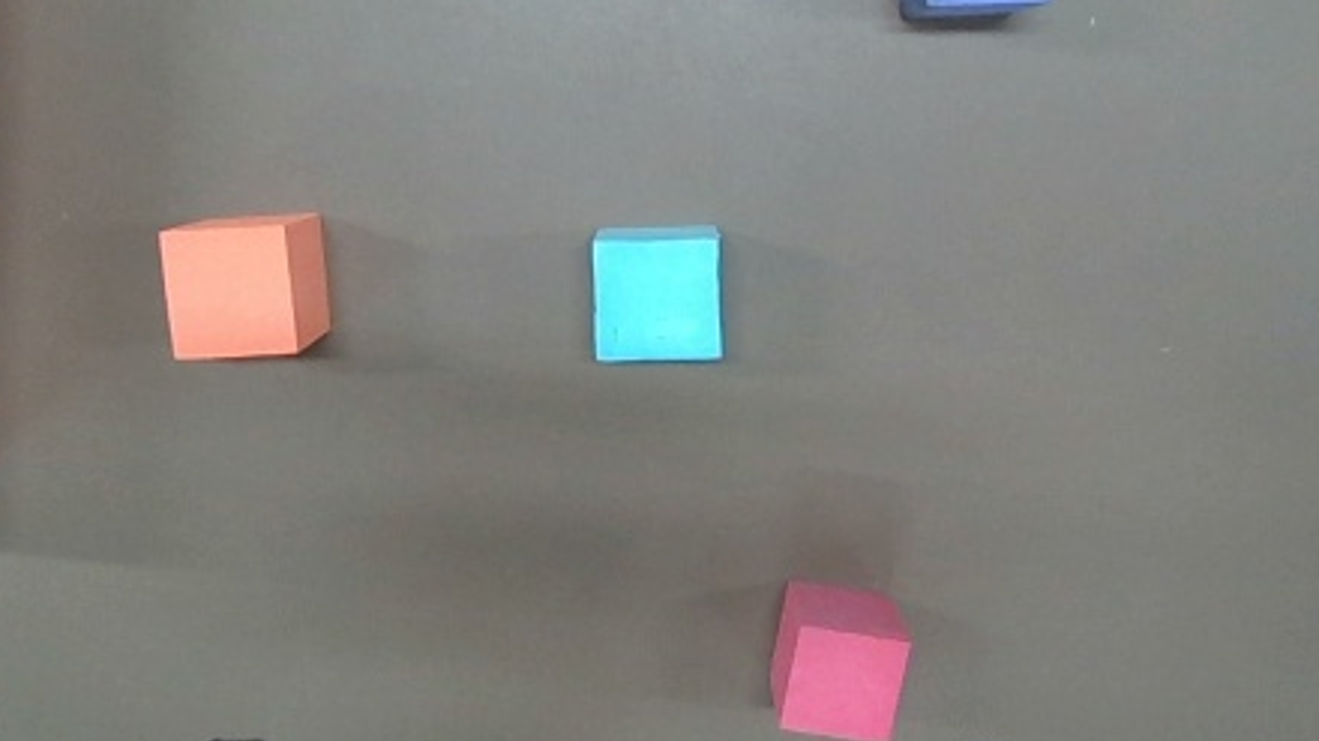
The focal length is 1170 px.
How wide is the free blue cube at pixel [658, 274], for grasping purposes?
5.9 cm

How far are the free blue cube at pixel [658, 274] and the block at pixel [244, 277] from each other?
19.6 cm

How much jaw opening does the block at pixel [244, 277] require?
7.7 cm

Say the depth of the block at pixel [244, 277].
54.9 cm

